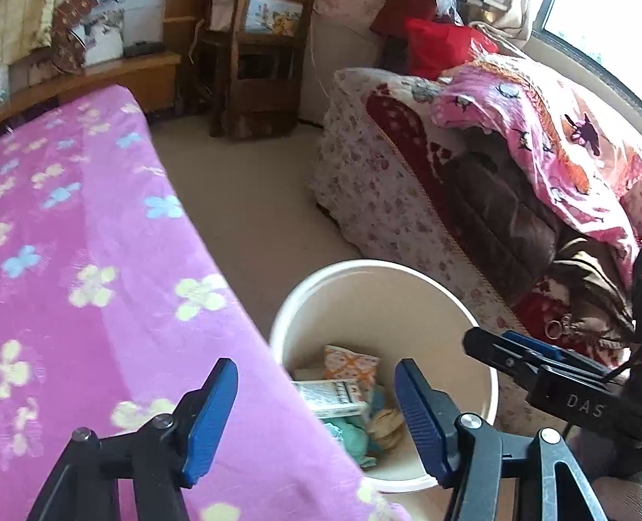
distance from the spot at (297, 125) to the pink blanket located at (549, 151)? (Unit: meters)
approx. 1.30 m
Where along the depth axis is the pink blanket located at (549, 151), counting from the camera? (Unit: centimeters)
approx. 43 cm
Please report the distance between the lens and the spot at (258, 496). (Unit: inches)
approx. 4 in
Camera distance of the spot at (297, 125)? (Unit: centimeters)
approx. 148 cm
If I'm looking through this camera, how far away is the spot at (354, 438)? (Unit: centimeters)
approx. 36 cm
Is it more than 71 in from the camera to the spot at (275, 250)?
no
